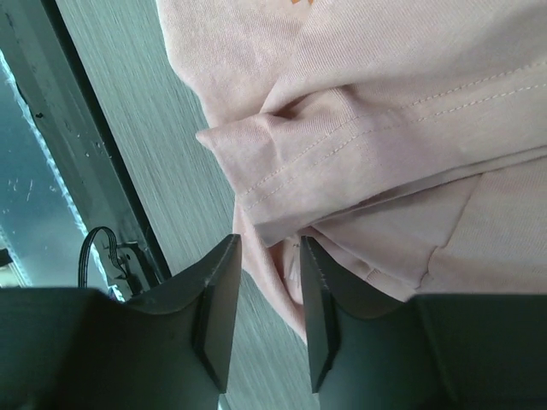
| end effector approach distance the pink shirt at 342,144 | 0.6 centimetres |
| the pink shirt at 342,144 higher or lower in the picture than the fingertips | higher |
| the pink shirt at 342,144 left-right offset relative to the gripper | right by 2.6 centimetres |
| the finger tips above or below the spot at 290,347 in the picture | above |
